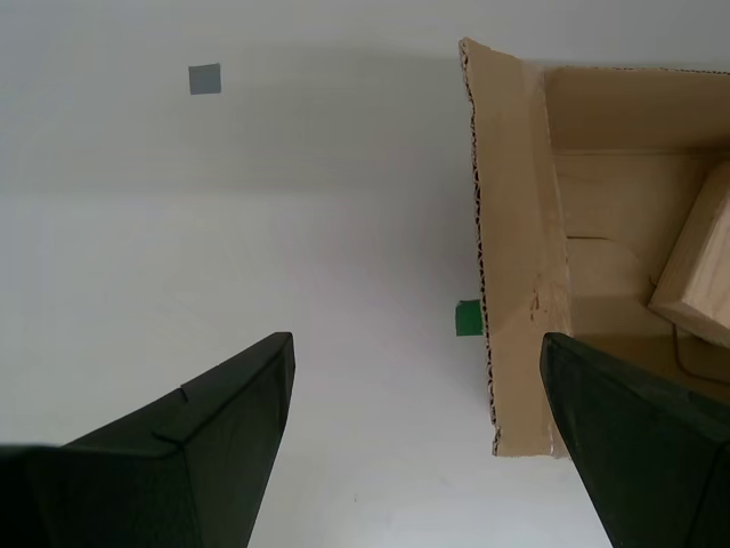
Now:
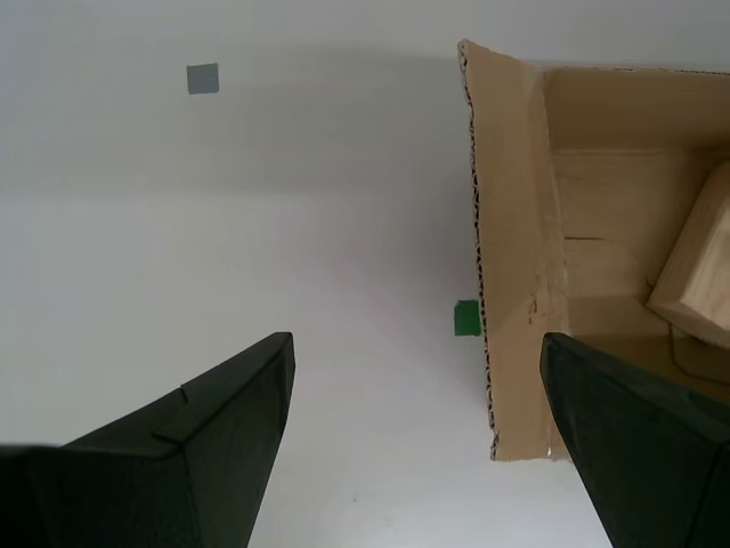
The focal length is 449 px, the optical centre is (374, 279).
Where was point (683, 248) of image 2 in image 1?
[685, 248]
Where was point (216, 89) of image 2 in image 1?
[218, 89]
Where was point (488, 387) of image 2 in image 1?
[490, 383]
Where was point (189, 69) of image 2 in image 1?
[191, 69]
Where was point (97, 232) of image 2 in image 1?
[99, 232]
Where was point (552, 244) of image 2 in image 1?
[554, 242]
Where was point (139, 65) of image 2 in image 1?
[141, 66]
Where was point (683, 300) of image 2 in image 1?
[685, 300]
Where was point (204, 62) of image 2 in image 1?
[207, 63]
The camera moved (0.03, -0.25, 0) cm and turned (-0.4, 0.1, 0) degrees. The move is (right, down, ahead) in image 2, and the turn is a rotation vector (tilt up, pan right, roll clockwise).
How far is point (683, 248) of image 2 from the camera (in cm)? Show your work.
In image 1: (685, 248)
Lens distortion: small
With the camera's turn undone = (685, 248) rotated by (0.4, -0.1, 0) degrees = (684, 245)
Shift in y = 245 - 248 = -3 px, too small to triangulate
Depth ≈ 31.3 cm
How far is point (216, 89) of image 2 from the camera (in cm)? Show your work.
In image 1: (218, 89)
Lens distortion: small
With the camera's turn undone = (218, 89) rotated by (0.4, -0.1, 0) degrees = (217, 85)
Shift in y = 85 - 89 = -4 px, too small to triangulate
Depth ≈ 33.9 cm
